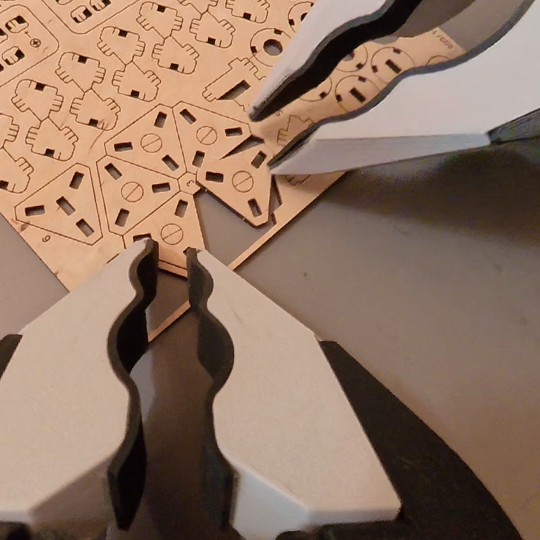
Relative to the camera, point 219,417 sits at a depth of 76 mm.
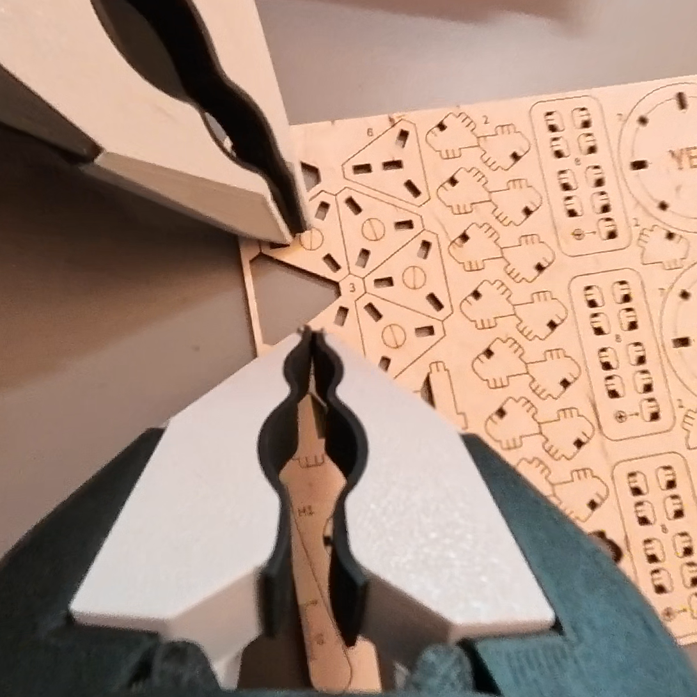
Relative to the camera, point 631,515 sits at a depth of 166 mm.
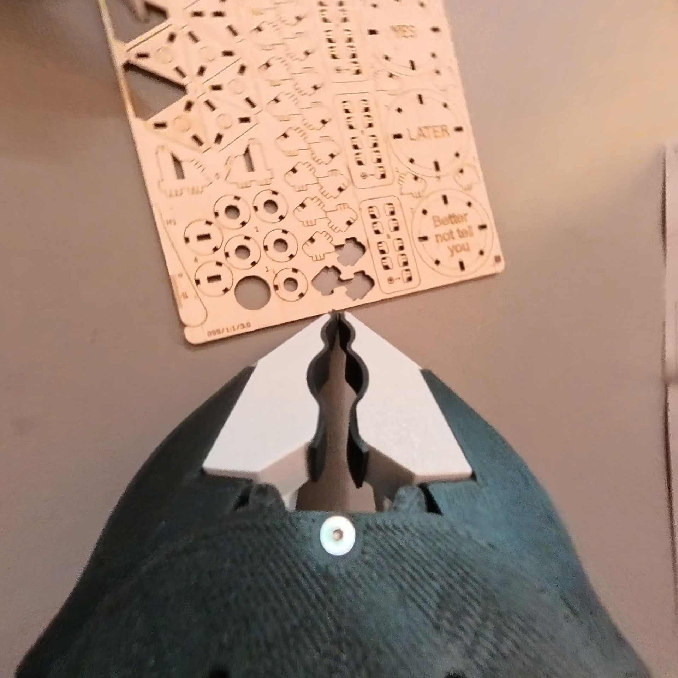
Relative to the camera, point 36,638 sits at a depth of 123 mm.
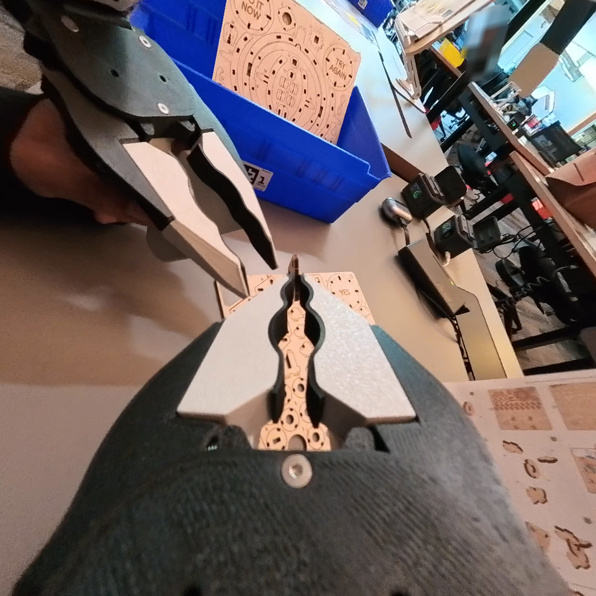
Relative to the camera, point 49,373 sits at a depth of 156 mm.
